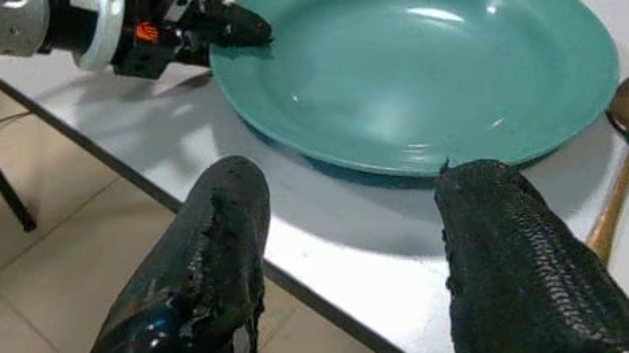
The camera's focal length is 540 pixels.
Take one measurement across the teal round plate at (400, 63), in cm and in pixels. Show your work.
Physical size ≈ 22.5 cm
Endpoints: (212, 63), (617, 63)
Size in pixels = 617 - 212 = 405 px
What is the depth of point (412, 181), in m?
0.278
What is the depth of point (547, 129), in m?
0.275
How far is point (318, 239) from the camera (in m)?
0.259
